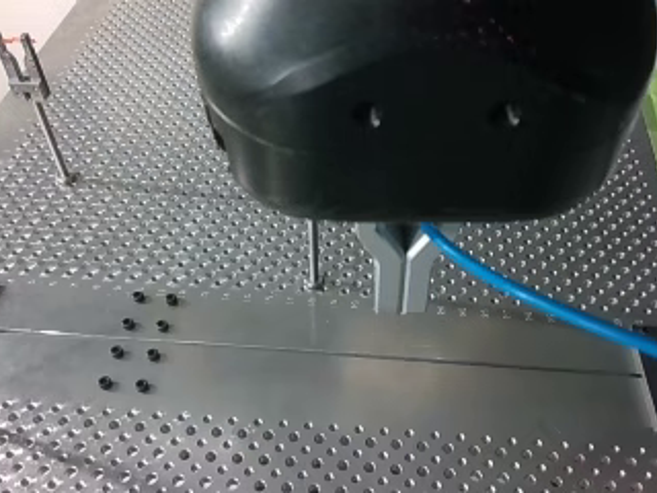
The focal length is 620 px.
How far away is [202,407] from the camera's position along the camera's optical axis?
50.4 centimetres

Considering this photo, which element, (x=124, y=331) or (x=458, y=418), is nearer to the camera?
(x=458, y=418)

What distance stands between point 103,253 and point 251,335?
18.0 centimetres

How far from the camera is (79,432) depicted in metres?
0.49

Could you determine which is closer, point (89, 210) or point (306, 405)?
point (306, 405)

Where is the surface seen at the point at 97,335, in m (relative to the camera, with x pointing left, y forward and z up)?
(0.201, 0.552, -0.078)

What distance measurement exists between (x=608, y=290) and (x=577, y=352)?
8.4cm

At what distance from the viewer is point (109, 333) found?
55.4 cm

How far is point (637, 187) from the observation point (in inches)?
27.04

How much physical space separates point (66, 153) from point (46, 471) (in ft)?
1.25

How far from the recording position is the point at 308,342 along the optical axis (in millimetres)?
547

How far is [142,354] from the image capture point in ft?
1.77

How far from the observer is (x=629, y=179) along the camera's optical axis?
698 millimetres

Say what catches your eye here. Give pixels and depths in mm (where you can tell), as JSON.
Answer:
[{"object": "perforated tabletop", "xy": [167, 196], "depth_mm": 675}, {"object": "thin post", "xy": [311, 255], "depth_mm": 565}, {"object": "clip-topped post", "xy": [50, 144], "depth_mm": 655}, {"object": "blue cable", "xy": [551, 307]}]

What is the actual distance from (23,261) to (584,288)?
53.6 cm

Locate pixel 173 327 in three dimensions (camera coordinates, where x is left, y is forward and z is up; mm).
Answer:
(137, 559, -72)

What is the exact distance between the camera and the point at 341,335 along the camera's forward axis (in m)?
0.55

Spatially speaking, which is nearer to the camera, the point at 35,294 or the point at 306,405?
the point at 306,405
